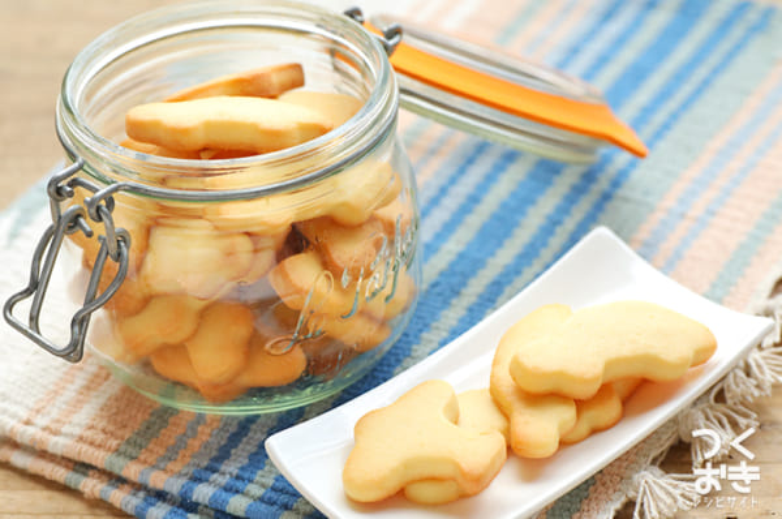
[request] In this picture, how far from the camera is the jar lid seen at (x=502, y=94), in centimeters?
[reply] Somewhere near 46.2 centimeters.
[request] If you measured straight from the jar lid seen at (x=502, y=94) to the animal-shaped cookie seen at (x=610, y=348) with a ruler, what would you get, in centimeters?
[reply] Close to 12.0 centimeters.
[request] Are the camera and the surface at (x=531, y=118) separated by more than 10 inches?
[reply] yes
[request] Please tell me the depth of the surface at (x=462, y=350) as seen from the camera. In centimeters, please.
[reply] 41.0 centimeters from the camera.
